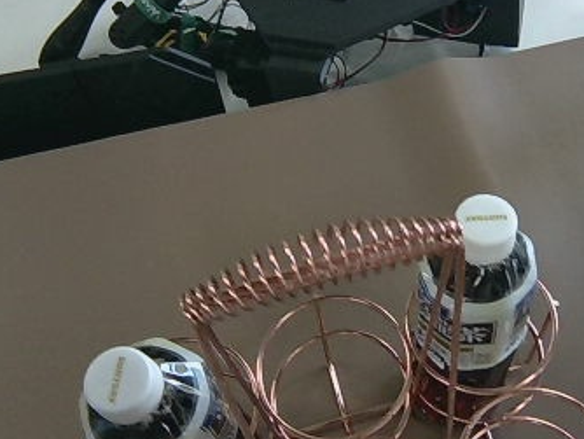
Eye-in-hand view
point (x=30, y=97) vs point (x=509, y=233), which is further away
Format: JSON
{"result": "point (x=30, y=97)"}
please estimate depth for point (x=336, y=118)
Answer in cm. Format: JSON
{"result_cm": 67.6}
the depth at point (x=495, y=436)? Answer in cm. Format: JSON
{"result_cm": 53.3}
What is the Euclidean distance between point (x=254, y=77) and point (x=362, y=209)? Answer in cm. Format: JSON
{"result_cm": 17.1}
